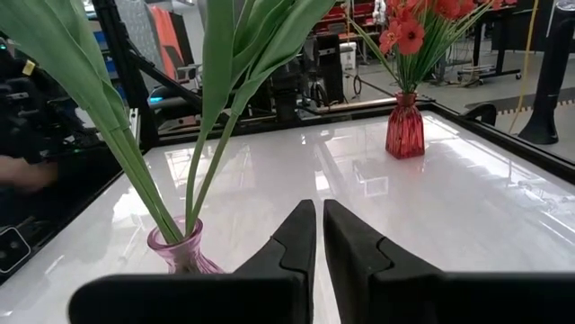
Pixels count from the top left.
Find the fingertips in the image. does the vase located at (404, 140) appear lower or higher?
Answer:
Higher
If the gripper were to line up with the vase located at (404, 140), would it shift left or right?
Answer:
Right
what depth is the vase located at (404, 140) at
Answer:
Around 0.484 meters
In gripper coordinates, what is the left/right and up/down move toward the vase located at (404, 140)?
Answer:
0.177 meters right; 0.078 meters down
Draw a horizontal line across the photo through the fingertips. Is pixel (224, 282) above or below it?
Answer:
Below
